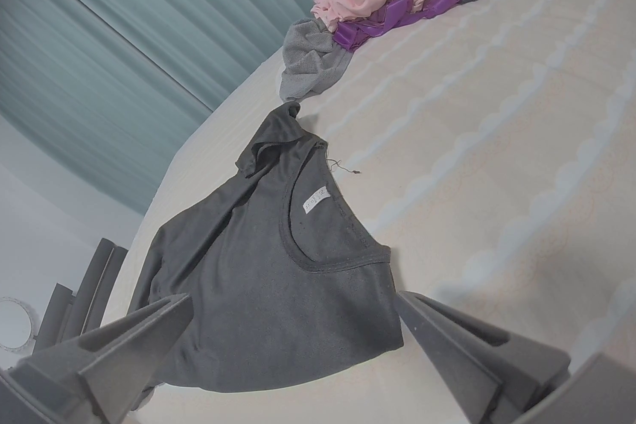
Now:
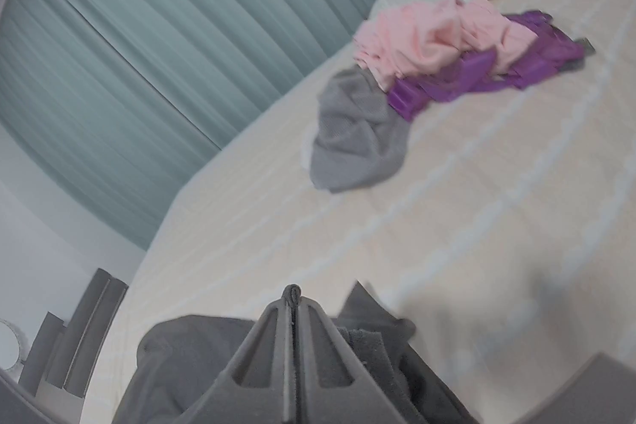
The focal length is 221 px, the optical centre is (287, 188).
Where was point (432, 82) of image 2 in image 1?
[368, 24]
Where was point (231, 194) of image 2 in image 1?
[224, 133]
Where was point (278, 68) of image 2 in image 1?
[265, 35]
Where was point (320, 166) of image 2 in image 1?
[285, 86]
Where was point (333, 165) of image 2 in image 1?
[294, 83]
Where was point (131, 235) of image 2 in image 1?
[133, 204]
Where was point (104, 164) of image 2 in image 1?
[104, 136]
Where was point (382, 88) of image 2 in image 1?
[330, 30]
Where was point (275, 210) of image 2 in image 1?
[257, 127]
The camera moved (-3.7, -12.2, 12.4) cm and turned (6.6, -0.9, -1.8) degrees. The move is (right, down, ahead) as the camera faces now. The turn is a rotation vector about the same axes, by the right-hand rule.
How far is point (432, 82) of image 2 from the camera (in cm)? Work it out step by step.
Match in image 1: (368, 24)
Lens distortion: too large to triangulate
Depth ≈ 26.6 cm
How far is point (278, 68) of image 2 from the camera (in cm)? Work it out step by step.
Match in image 1: (265, 35)
Lens distortion: too large to triangulate
Depth ≈ 129.1 cm
